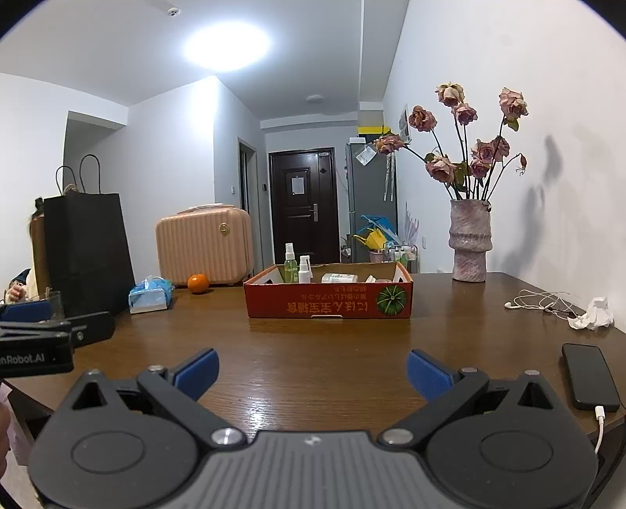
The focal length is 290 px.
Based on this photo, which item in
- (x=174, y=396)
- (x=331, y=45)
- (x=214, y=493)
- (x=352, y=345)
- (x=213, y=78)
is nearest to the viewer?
(x=214, y=493)

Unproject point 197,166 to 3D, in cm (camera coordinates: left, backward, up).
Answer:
(129.9, -287.6, 128.5)

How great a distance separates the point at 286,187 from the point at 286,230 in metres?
0.779

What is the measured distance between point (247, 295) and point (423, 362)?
19.53 inches

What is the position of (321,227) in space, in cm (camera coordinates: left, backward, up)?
(-13.4, -509.0, 97.5)

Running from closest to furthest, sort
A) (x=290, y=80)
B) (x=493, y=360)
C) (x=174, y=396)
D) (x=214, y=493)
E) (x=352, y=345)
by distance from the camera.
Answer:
(x=214, y=493), (x=174, y=396), (x=493, y=360), (x=352, y=345), (x=290, y=80)

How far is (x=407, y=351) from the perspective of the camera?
1.327 feet

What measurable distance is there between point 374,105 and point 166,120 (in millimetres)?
2737

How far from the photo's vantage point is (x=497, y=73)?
65.7 centimetres

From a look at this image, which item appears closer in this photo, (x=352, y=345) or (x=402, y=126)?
(x=352, y=345)

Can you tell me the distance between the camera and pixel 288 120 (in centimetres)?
445.6

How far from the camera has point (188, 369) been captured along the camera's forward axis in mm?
99

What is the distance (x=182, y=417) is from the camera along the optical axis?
0.060m

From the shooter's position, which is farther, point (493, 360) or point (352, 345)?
point (352, 345)

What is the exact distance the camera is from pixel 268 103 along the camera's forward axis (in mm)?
3721

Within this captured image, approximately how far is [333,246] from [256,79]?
10.216 feet

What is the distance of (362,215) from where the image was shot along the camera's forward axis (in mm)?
3098

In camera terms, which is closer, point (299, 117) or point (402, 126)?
point (402, 126)

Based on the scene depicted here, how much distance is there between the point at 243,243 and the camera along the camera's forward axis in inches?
34.07

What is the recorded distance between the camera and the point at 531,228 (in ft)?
2.241

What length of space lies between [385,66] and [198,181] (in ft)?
7.885

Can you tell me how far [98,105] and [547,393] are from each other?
4079 mm

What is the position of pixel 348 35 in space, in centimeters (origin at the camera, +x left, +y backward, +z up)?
(-32.5, -202.9, 237.9)
